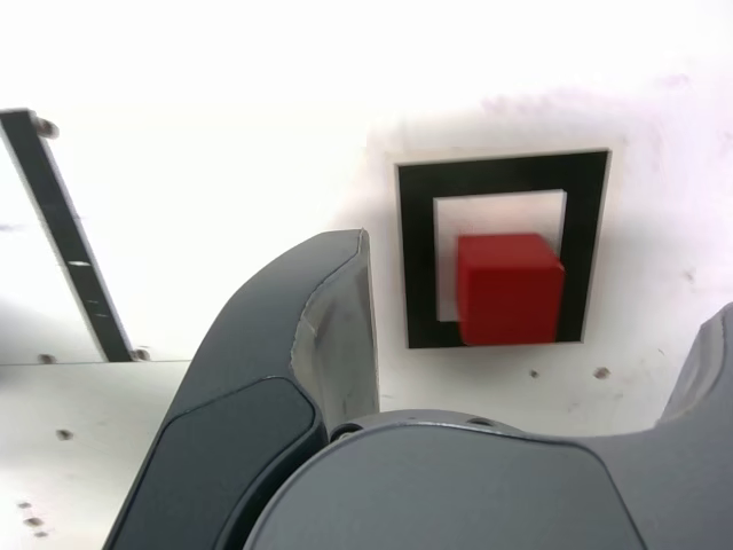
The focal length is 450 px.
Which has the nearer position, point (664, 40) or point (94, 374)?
point (664, 40)

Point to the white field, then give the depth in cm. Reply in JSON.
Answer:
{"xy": [504, 212], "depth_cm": 21.8}

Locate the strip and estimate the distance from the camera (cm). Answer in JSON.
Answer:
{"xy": [63, 230], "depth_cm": 24.0}

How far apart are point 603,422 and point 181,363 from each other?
26.3 cm

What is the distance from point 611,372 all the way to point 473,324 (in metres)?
0.112

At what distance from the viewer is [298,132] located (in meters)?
0.208

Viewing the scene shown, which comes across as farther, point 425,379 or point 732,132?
point 425,379

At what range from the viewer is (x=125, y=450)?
1.035 ft

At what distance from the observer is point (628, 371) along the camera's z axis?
0.838 ft

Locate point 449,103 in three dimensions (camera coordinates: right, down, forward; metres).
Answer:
(0.038, -0.076, 0.198)

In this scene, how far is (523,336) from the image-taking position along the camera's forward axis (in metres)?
0.203

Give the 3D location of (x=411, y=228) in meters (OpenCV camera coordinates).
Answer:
(0.025, -0.024, 0.225)

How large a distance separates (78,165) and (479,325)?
21.2cm

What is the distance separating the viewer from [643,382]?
0.258 m

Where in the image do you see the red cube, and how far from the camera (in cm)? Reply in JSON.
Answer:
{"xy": [509, 288], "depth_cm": 19.5}

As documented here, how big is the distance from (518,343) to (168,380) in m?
0.213

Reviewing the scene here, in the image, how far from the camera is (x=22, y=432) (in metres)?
0.314

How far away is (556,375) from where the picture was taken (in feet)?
0.854

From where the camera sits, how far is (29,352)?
0.280 m

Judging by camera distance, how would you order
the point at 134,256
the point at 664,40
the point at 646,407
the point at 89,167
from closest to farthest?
the point at 664,40
the point at 89,167
the point at 134,256
the point at 646,407
